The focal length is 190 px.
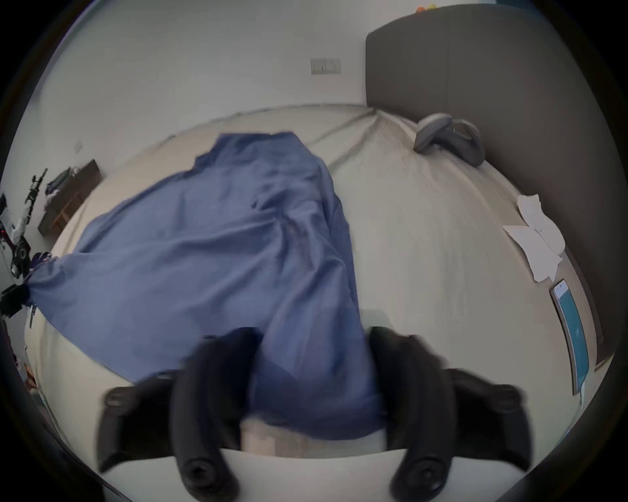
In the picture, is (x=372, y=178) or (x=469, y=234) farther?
(x=372, y=178)

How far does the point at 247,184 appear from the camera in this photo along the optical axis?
0.979ft

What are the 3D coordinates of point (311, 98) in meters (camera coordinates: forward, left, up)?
(0.868, 0.013, 0.916)

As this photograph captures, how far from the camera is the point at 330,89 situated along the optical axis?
0.829m

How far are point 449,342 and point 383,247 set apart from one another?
0.281ft

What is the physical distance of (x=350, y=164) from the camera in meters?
0.235

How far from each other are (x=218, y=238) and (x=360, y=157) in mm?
232

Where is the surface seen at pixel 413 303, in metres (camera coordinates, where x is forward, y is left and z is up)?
(0.109, -0.066, -0.035)

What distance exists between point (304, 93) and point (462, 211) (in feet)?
3.742

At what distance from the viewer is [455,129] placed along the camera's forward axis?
274 millimetres

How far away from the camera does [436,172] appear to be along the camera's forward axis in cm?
21.7

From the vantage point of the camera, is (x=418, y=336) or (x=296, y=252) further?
(x=296, y=252)

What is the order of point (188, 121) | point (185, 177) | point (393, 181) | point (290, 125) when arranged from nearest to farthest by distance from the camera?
point (393, 181)
point (185, 177)
point (290, 125)
point (188, 121)

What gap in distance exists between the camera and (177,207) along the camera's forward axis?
0.285 m

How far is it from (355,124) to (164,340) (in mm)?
552

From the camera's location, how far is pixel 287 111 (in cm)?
62.9

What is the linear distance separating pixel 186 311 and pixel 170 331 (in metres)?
0.033

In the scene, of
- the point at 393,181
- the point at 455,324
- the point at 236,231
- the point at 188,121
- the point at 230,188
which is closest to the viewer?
the point at 455,324

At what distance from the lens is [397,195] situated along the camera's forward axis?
0.598 feet

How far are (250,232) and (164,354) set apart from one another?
0.182 metres

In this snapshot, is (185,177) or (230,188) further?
(185,177)

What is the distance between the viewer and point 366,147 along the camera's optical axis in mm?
277

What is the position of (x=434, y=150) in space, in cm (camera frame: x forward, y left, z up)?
(27.5, -23.3, 19.5)
